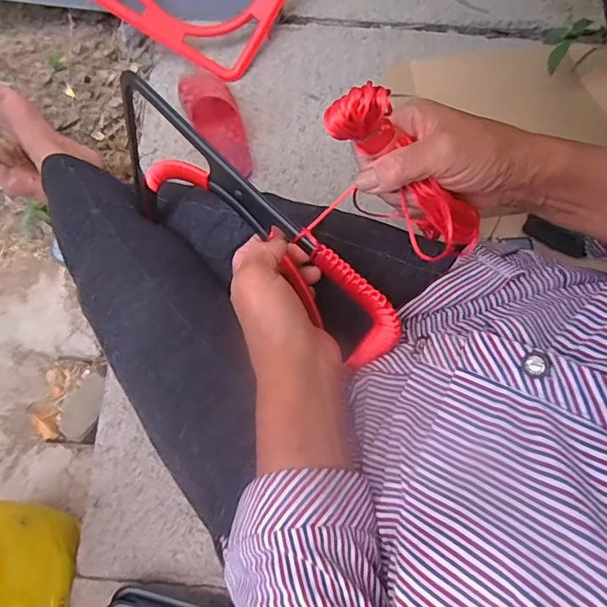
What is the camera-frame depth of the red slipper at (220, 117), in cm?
88.7
